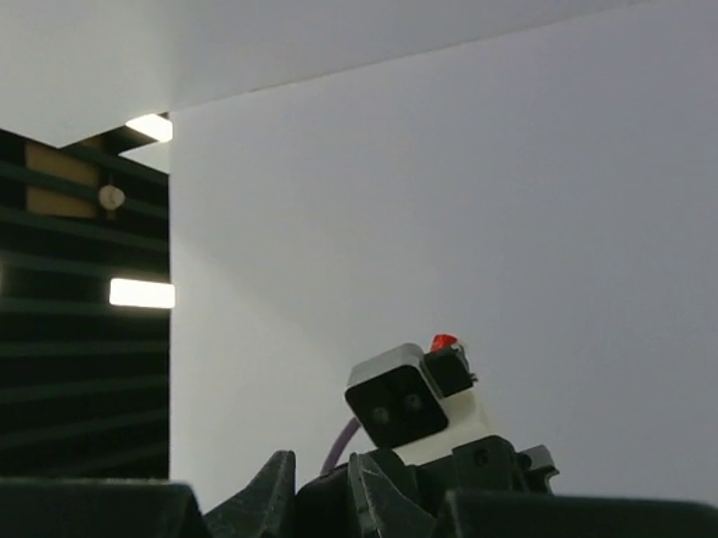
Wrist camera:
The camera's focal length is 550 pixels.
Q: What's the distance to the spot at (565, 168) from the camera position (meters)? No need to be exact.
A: about 0.57m
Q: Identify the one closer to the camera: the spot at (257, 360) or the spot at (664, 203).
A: the spot at (664, 203)
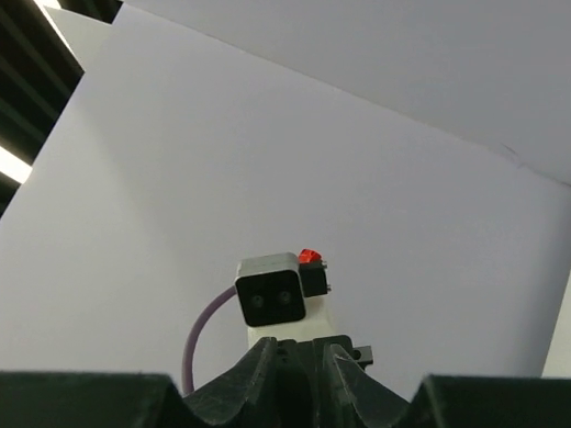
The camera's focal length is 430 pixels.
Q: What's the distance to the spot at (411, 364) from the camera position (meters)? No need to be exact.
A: about 0.71m
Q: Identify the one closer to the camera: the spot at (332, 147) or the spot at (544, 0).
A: the spot at (544, 0)
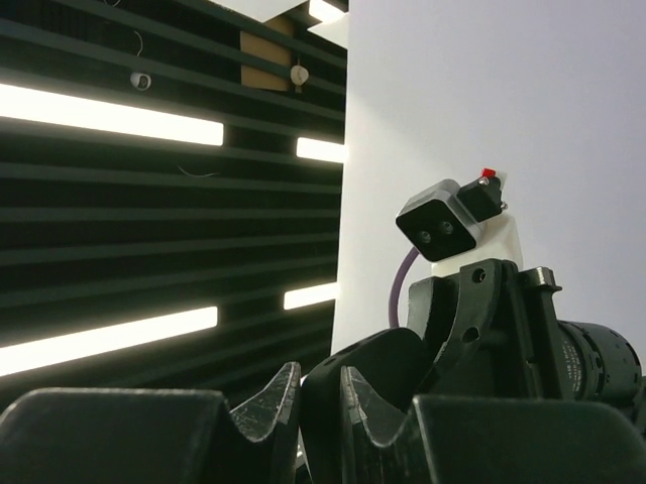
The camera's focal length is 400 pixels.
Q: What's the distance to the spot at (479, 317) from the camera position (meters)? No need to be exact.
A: about 0.18m
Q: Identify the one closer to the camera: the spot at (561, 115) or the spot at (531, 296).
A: the spot at (531, 296)
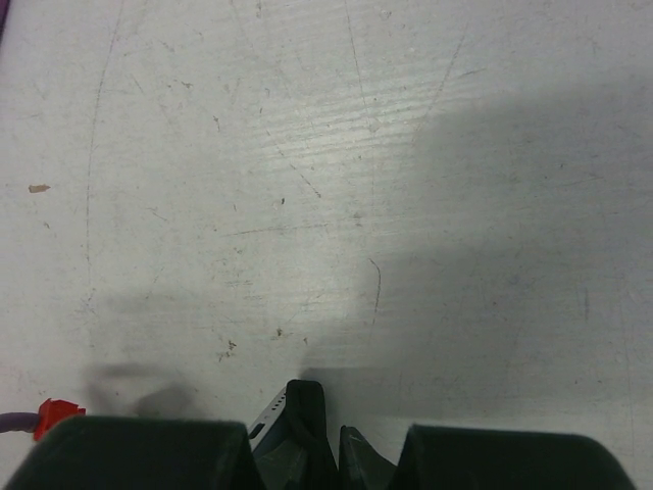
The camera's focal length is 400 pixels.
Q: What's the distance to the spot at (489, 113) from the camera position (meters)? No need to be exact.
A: about 0.11m
